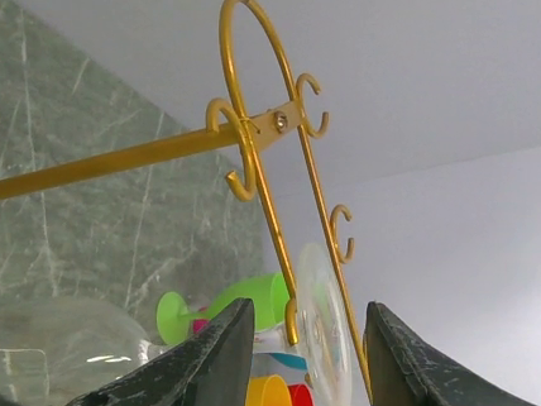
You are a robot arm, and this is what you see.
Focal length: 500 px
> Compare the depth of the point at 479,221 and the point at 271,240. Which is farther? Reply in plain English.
The point at 271,240 is the more distant one.
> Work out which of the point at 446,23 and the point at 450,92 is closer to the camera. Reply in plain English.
Going with the point at 446,23.
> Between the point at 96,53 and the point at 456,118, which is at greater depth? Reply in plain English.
The point at 456,118 is further.
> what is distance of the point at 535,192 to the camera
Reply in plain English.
The point at 535,192 sits about 85.6 cm away.
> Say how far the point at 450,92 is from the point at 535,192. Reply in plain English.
The distance is about 29.3 cm.
